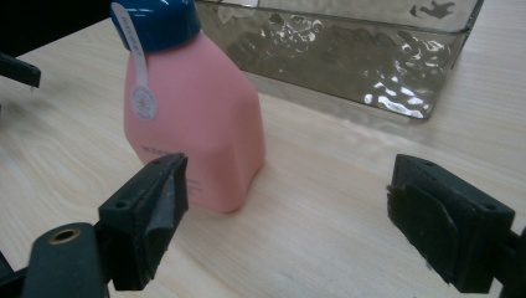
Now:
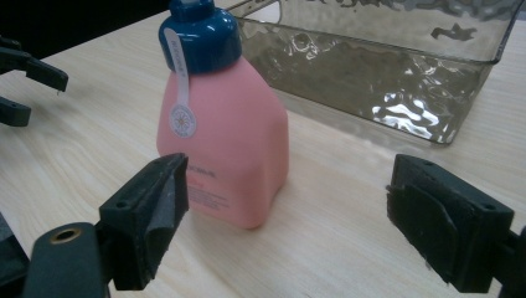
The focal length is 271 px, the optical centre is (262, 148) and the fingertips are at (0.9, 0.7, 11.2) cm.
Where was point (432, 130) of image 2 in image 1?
[409, 106]
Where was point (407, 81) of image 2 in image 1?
[383, 57]
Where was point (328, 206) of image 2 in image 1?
[306, 186]
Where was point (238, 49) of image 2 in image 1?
[197, 23]
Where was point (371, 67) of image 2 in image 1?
[346, 45]
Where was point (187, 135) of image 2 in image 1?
[150, 118]
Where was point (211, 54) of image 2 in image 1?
[166, 30]
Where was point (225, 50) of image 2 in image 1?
[181, 25]
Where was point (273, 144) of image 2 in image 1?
[243, 124]
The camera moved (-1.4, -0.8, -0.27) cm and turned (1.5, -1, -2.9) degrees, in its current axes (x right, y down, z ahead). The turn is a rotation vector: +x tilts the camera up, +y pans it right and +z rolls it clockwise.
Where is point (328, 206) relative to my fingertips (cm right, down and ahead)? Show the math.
Match in image 1: (306, 186)
Lens distortion: small
Without the rotation = (306, 186) rotated by (-1.5, 1, 2.9) degrees = (309, 196)
Parallax in x = 309 - 328 = -19 px
Pixels from centre = 309 - 262 = 47 px
Depth = (focal length × move right - pixels from centre × move ahead) / parallax = (271 × (-1.4) - 47 × (-0.27)) / (-19) = (-379.4 - (-12.69)) / (-19) = -366.71 / (-19) = 19.3 cm
Right of the camera = (x - centre x) × depth / focal length = (328 - 262) × 19.3 / 271 = 4.7 cm
Down from the camera = (y - centre y) × depth / focal length = (206 - 148) × 19.3 / 271 = 4.1 cm
Offset = (right, down, depth) - fingertips = (4.7, 4.1, 19.3) - (0.9, 0.7, 11.2) = (3.8, 3.4, 8.1) cm
Between the fingers? no
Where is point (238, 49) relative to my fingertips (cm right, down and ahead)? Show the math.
Match in image 1: (197, 23)
Lens distortion: small
Without the rotation = (197, 23) rotated by (-1.5, 1, 2.9) degrees = (209, 29)
Parallax in x = 209 - 238 = -29 px
Pixels from centre = 209 - 262 = -53 px
Depth = (focal length × move right - pixels from centre × move ahead) / parallax = (271 × (-1.4) - (-53) × (-0.27)) / (-29) = (-379.4 - 14.31) / (-29) = -393.71 / (-29) = 13.6 cm
Right of the camera = (x - centre x) × depth / focal length = (238 - 262) × 13.6 / 271 = -1.2 cm
Down from the camera = (y - centre y) × depth / focal length = (49 - 148) × 13.6 / 271 = -5.0 cm
Offset = (right, down, depth) - fingertips = (-1.2, -5.0, 13.6) - (0.9, 0.7, 11.2) = (-2.1, -5.7, 2.4) cm
Between the fingers? no
